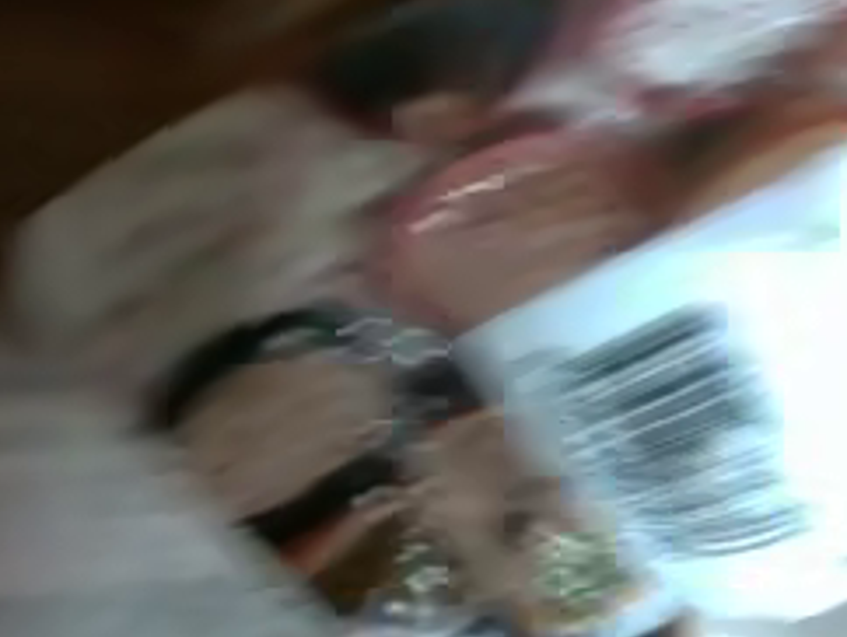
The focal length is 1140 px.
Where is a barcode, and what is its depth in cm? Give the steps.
Pixel: (659, 397)
Endpoints: (597, 483), (767, 409)
Apparent size = √((767 − 597)² + (483 − 409)²) = 185 px
True size ≈ 1.4 cm
Distance = focal length × true size / apparent size = 1140 × 1.4 / 185 = 8.6 cm
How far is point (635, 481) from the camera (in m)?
0.085
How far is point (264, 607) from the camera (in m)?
0.117
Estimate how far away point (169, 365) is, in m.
0.088
